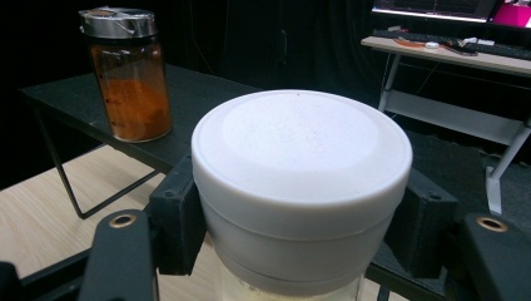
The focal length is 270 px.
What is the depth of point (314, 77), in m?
2.172
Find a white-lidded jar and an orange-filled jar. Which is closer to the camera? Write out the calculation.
White-lidded jar: pixel (299, 182), depth ≈ 6.0 cm
Orange-filled jar: pixel (125, 75), depth ≈ 21.5 cm
Depths: 6.0 < 21.5
Answer: white-lidded jar
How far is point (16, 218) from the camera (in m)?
0.433
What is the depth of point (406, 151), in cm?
7.0
